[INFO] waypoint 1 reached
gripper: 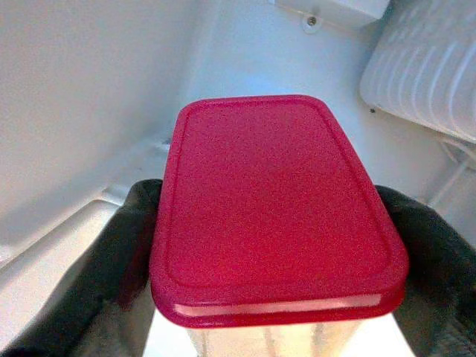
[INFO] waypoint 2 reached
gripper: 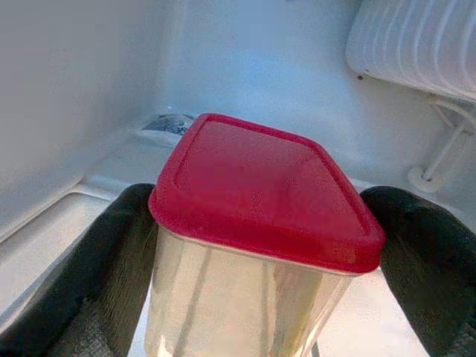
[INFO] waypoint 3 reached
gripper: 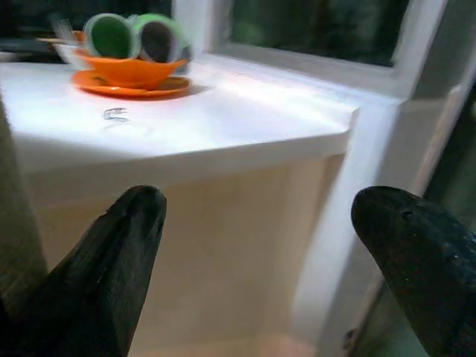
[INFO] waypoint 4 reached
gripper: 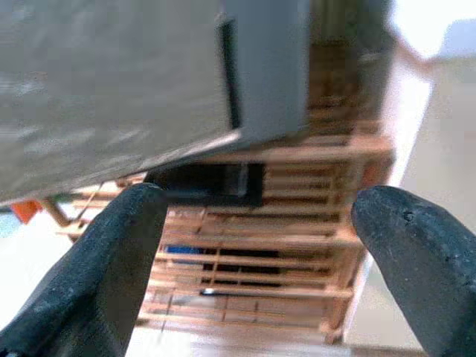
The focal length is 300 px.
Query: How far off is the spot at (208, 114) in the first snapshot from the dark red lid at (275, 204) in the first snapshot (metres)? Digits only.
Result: 0.046
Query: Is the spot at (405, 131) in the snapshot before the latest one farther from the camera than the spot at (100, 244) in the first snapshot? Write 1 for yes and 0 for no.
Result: 1
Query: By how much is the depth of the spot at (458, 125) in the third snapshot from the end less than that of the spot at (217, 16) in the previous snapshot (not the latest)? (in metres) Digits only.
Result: 0.515
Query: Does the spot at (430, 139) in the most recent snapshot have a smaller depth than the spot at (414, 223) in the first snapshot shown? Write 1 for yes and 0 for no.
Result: 0
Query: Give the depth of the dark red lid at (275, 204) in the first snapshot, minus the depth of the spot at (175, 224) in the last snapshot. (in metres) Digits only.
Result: -0.589
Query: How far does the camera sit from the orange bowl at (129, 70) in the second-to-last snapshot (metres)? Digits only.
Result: 0.502
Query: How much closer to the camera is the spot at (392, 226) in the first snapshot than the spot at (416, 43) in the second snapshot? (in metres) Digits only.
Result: 0.078
